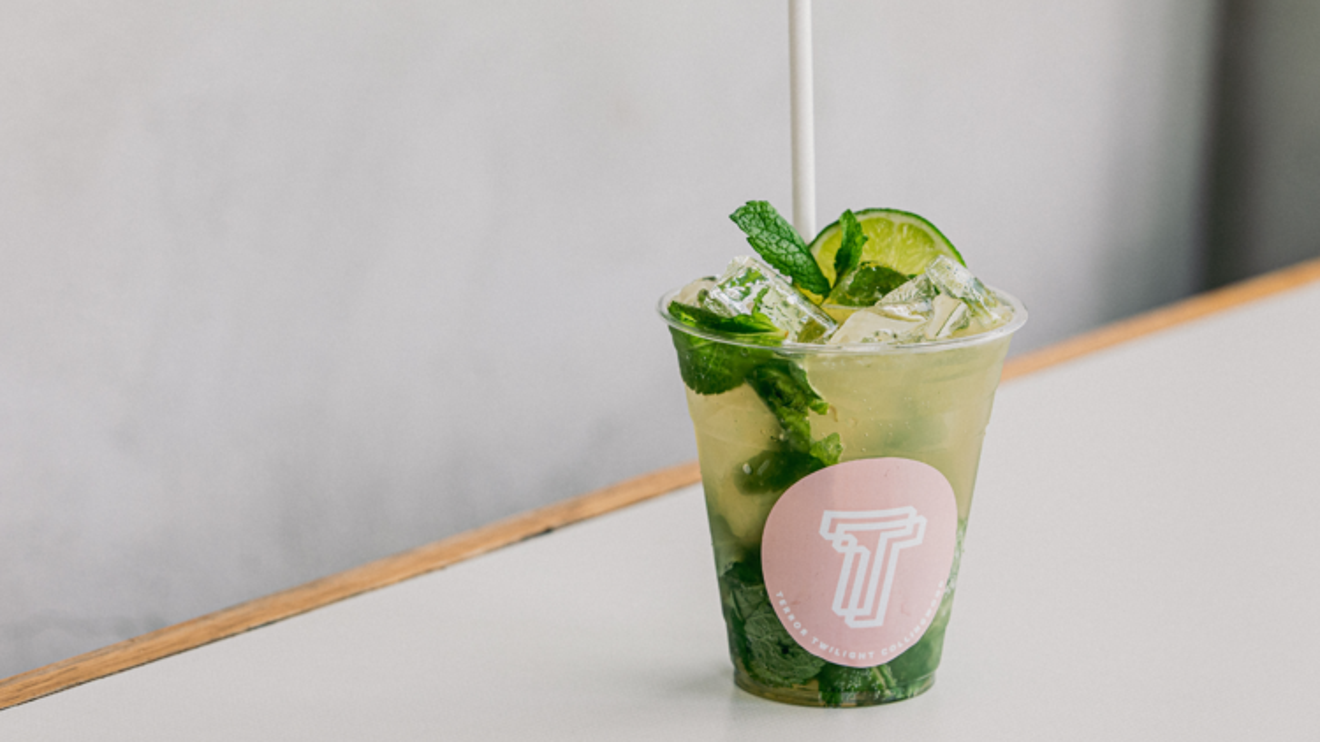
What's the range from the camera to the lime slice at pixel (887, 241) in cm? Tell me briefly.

About 50.3 centimetres from the camera.

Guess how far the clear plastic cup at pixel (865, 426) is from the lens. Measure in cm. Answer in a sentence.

It's about 46.7 centimetres away.

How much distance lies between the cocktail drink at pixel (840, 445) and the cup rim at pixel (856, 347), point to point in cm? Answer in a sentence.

The distance is about 2.7 centimetres.

